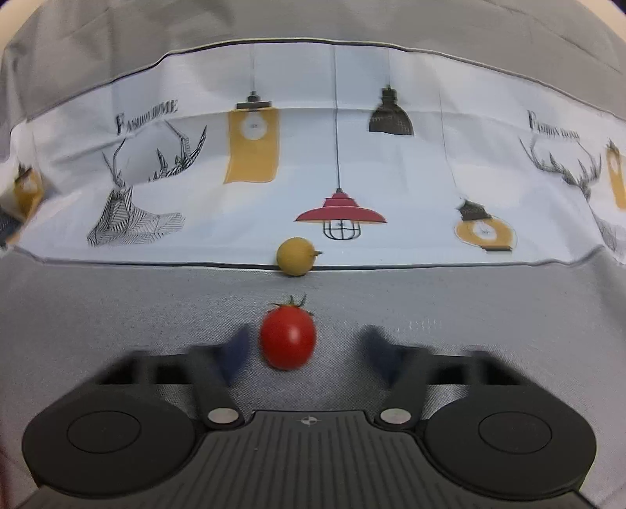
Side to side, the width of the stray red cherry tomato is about 0.030 m.
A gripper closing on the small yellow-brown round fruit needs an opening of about 0.029 m.
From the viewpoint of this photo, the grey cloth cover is 0.171 m away.
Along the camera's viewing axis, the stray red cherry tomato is 0.146 m out.
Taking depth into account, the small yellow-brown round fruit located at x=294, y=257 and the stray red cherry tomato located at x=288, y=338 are 0.068 m apart.
